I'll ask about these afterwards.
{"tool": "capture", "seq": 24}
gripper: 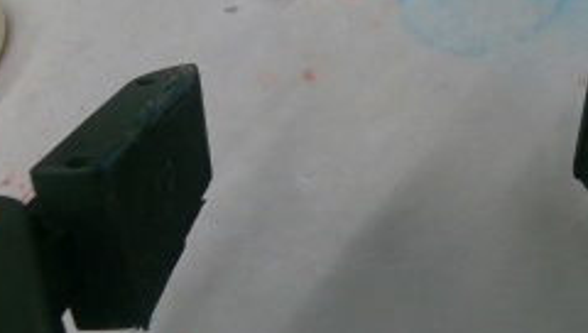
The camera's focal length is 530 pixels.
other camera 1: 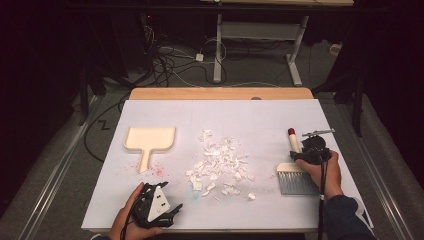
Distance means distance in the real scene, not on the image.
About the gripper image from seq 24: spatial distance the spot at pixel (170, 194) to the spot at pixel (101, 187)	2.0 cm.
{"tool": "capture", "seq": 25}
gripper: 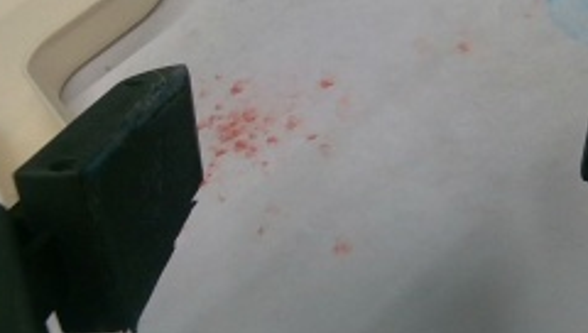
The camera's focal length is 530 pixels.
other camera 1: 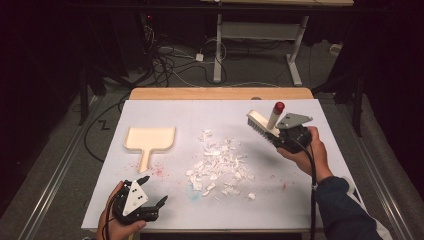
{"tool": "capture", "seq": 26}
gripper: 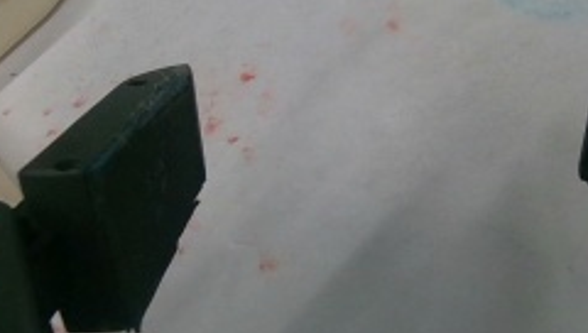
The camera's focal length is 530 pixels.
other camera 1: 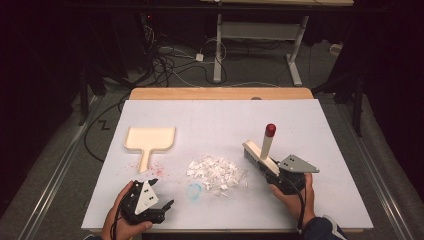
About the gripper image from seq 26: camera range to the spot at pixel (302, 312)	12.2 cm.
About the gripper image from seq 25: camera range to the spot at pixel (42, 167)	7.2 cm.
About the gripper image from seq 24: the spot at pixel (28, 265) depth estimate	6.7 cm.
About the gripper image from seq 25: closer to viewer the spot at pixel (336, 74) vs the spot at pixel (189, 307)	The spot at pixel (189, 307).
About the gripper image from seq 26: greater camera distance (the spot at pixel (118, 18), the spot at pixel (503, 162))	The spot at pixel (118, 18).
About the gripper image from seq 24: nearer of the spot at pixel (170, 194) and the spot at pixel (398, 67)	The spot at pixel (170, 194).
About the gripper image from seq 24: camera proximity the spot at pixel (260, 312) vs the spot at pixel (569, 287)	The spot at pixel (569, 287).
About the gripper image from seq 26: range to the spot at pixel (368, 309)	11.7 cm.
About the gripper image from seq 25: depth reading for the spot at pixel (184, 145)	9.9 cm.
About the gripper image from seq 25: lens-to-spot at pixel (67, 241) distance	7.4 cm.
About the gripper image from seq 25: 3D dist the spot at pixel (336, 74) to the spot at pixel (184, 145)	8.6 cm.
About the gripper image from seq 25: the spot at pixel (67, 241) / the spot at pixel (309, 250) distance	7.7 cm.
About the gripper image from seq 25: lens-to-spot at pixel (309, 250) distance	14.2 cm.
